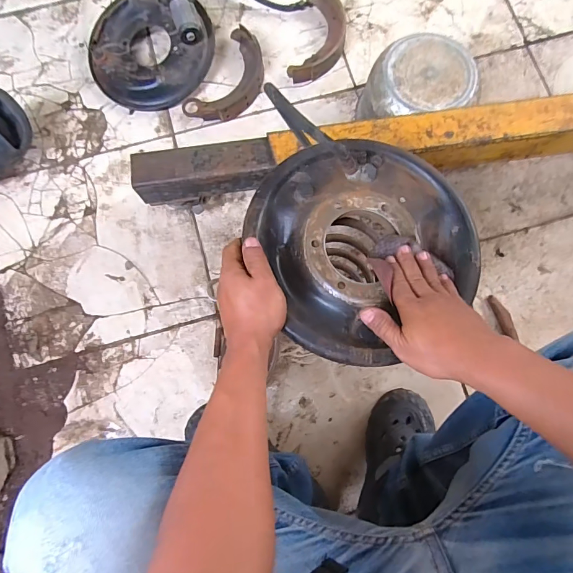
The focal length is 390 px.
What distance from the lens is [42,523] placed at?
26.1 cm

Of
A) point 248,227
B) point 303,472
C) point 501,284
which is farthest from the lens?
point 501,284

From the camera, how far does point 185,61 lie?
0.84 meters

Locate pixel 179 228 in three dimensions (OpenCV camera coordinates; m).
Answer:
(-0.212, -0.114, 0.795)

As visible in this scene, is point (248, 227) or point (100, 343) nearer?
point (248, 227)

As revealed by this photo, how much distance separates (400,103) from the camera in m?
0.70

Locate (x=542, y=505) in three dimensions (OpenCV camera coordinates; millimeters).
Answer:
(222, 190, 317)

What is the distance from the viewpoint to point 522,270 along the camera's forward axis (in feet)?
2.47

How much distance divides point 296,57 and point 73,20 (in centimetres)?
50.0

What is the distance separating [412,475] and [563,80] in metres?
0.88

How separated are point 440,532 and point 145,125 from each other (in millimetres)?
880

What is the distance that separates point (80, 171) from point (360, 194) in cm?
64.7

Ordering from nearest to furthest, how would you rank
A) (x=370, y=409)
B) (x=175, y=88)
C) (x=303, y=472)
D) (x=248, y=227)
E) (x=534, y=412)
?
(x=534, y=412), (x=248, y=227), (x=303, y=472), (x=370, y=409), (x=175, y=88)

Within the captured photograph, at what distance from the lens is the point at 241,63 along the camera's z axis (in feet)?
2.88

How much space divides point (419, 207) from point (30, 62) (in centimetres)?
92.0

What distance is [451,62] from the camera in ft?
2.36

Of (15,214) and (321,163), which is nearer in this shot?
(321,163)

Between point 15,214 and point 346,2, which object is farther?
point 346,2

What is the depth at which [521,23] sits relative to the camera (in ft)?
2.88

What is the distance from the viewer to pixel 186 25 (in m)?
0.80

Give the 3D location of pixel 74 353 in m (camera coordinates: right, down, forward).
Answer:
(-0.402, 0.129, 0.746)

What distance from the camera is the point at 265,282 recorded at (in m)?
0.39

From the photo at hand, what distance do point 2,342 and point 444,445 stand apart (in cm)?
80.3
